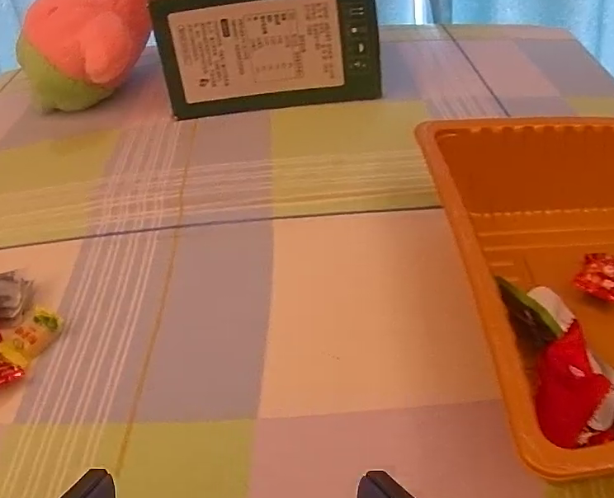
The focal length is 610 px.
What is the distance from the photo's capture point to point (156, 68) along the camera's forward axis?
710 millimetres

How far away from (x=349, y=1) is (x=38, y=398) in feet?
1.36

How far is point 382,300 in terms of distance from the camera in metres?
0.38

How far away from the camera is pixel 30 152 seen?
57.9 cm

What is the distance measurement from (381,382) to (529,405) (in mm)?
109

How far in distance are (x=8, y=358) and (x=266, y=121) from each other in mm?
319

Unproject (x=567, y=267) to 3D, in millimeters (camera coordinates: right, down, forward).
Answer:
(174, 8, 389)

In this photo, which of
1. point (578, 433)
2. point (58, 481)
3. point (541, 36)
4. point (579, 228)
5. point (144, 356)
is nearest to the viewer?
point (578, 433)

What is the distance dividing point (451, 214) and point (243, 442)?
165 millimetres

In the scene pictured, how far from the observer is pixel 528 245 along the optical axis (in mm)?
407

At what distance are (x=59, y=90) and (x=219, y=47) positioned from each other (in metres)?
0.19

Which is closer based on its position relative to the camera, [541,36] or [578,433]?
[578,433]

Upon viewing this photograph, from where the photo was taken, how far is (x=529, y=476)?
27.7 centimetres

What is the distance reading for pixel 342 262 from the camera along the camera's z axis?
41.0 cm

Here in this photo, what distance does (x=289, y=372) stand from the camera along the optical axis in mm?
342

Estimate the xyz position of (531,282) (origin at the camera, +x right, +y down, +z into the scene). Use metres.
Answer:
(0.145, 0.018, 0.381)

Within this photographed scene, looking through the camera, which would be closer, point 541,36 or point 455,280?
point 455,280

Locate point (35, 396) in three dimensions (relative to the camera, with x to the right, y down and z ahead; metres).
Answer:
(-0.162, 0.086, 0.339)

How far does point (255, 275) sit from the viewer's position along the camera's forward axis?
405 millimetres

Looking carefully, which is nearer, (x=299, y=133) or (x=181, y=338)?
(x=181, y=338)

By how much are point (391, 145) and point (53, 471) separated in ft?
1.20

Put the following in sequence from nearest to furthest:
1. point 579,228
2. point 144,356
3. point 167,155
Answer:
point 144,356 → point 579,228 → point 167,155

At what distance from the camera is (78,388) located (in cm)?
34.2
